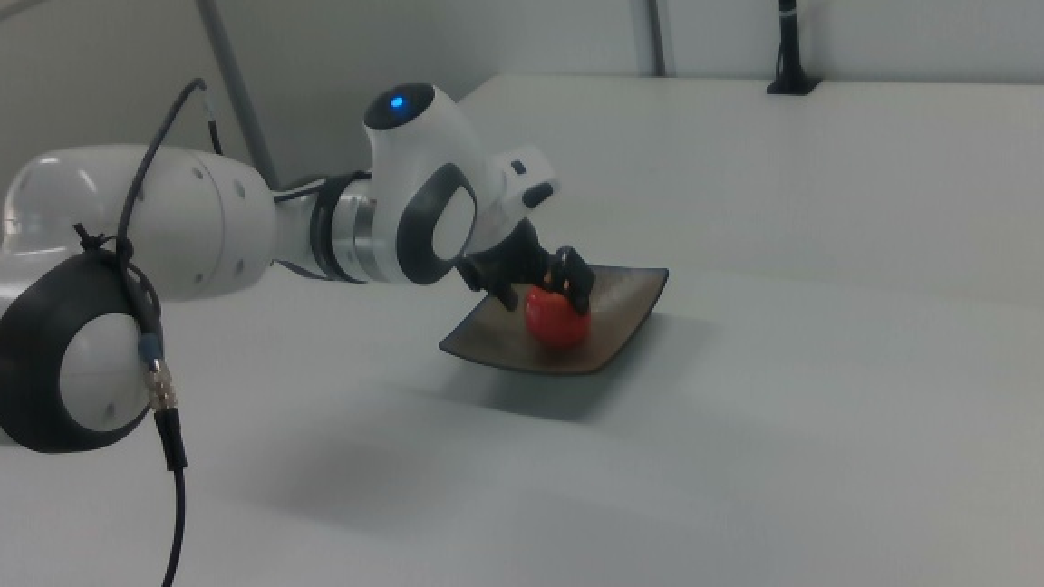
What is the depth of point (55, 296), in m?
0.613
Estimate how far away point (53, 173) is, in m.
0.678
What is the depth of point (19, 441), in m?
0.615
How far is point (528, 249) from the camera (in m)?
1.124
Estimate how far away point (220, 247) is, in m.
0.753
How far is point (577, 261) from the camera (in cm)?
114.7
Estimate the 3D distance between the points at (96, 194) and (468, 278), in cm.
56.4
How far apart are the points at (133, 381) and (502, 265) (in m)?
0.530
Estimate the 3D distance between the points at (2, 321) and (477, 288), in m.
0.661
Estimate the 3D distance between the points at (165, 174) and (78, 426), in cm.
19.0
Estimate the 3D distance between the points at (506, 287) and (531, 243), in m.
0.127
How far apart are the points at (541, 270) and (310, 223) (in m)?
0.262
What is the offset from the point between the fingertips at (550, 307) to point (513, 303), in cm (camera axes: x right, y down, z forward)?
-4.2, -0.4, 1.6
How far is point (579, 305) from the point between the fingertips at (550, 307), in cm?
5.3
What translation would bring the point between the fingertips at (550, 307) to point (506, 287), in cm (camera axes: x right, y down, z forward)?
-4.9, -2.3, 0.1
